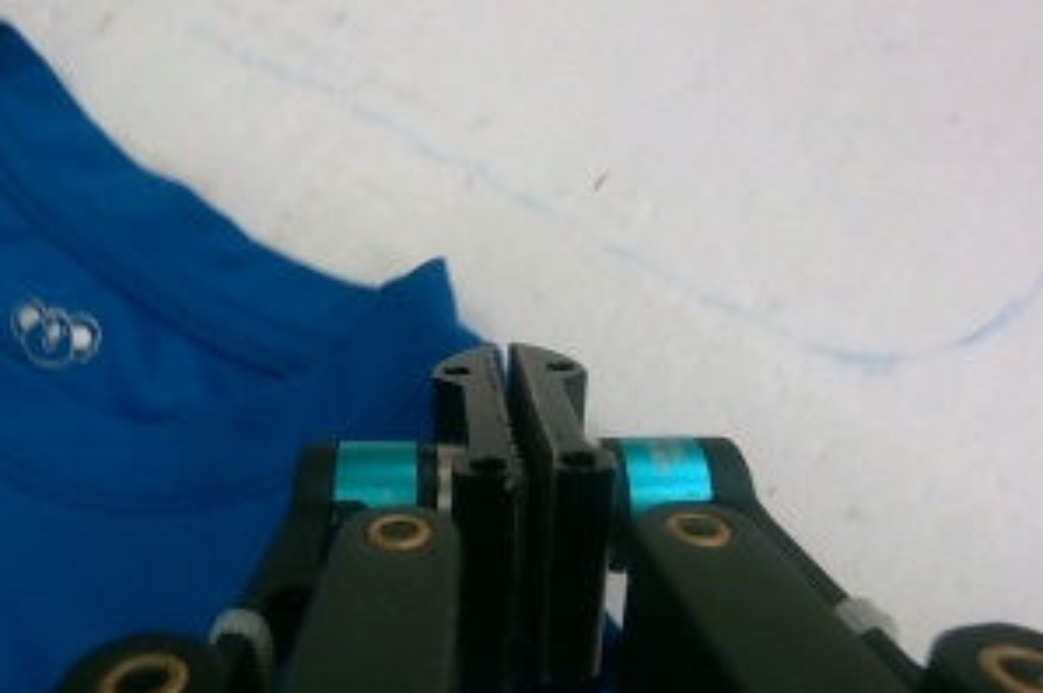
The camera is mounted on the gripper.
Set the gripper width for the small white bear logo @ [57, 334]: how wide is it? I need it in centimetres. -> Around 1 cm, I'd say.
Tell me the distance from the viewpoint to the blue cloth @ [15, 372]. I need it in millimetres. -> 131 mm, roughly.
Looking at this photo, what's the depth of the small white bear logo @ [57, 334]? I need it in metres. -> It's 0.13 m away.
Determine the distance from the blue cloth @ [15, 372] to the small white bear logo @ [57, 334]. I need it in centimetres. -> Around 1 cm, point to point.
